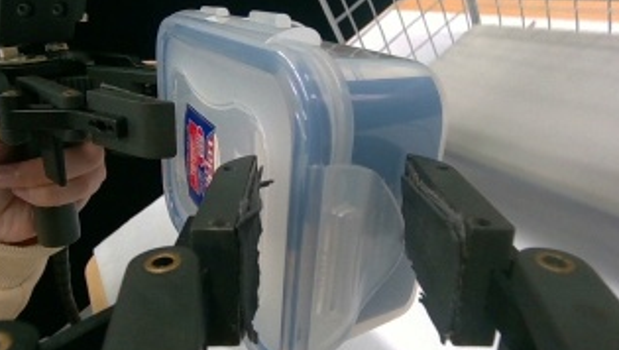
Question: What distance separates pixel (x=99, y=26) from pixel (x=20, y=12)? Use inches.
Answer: approx 34.6 inches

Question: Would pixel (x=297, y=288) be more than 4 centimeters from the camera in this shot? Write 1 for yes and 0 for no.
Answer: 1

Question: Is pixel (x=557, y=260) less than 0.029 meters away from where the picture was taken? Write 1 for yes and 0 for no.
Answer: 0

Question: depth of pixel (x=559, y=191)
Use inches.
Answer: Its depth is about 11.1 inches.

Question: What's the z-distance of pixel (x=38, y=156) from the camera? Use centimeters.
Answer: 23.2 centimeters from the camera.

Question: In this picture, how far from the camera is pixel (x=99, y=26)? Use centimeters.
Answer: Looks like 97.3 centimeters.

